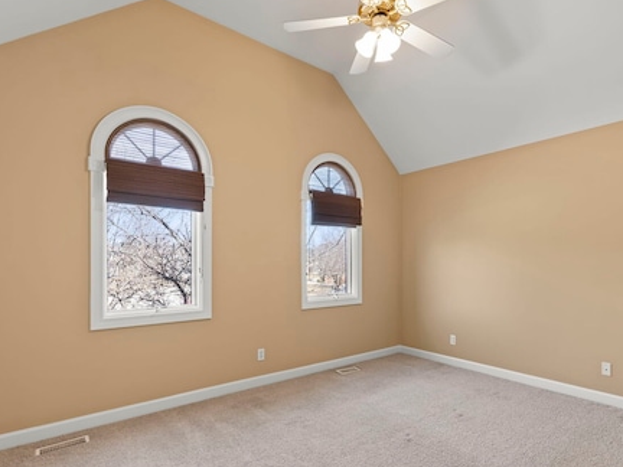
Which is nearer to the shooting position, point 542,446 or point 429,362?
point 542,446

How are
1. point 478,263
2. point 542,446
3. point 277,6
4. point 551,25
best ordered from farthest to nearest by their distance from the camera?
point 478,263, point 277,6, point 551,25, point 542,446

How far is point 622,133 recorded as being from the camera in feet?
10.3

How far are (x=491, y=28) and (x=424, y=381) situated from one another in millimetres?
3222

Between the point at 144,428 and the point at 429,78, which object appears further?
the point at 429,78

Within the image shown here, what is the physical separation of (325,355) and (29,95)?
3339 mm

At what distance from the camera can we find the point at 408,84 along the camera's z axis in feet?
13.6

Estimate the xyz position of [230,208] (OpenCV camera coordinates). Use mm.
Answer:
(-722, -217, 3941)

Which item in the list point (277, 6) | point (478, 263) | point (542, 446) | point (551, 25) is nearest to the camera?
point (542, 446)

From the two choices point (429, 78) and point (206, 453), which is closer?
point (206, 453)

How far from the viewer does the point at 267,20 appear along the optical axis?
3.86m

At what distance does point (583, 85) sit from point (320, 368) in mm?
3611

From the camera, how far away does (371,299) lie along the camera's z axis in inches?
193

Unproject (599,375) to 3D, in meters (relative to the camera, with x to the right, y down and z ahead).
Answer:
(2.49, 1.23, 3.18)

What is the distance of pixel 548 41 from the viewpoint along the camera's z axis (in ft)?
9.94

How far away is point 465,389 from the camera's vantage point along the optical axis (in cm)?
364

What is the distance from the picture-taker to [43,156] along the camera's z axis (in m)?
3.18

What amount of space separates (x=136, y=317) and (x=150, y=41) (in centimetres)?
224

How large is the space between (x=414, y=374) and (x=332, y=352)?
3.09 feet

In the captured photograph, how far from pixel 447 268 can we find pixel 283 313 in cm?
196

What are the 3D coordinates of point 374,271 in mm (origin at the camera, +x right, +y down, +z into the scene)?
(792, 480, 4968)

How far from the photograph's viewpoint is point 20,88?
313cm

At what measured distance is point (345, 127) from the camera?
4805mm
